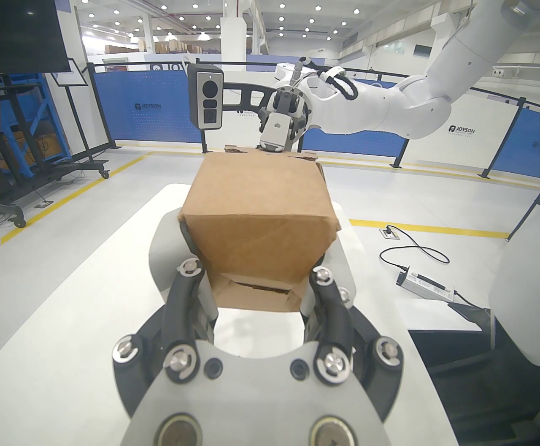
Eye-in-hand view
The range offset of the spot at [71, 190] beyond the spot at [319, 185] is 179.4 cm.
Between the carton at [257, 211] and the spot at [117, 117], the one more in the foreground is the carton at [257, 211].
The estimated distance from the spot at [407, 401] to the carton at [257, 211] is 33.0 cm.
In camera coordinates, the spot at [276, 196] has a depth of 9.5 cm.
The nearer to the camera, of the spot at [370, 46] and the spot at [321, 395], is the spot at [321, 395].
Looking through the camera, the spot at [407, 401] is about 23.5 cm away.
